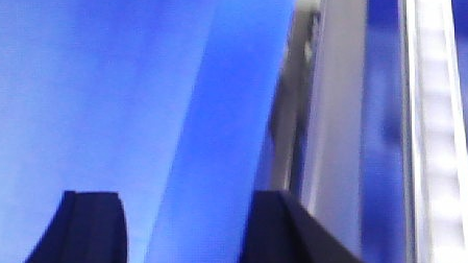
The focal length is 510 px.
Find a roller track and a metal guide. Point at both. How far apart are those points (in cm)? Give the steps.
Roller track: at (436, 113), depth ~ 41.0 cm
Metal guide: at (340, 61), depth ~ 38.9 cm
Difference across the image ~ 9.2 cm
Depth difference = 41.0 - 38.9 = 2.1 cm
Distance = sqrt(difference across the image**2 + depth difference**2) = sqrt(9.2**2 + 2.1**2) = 9.4 cm
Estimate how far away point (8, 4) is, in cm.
27.9
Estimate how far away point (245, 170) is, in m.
0.124
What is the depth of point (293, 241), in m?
0.095
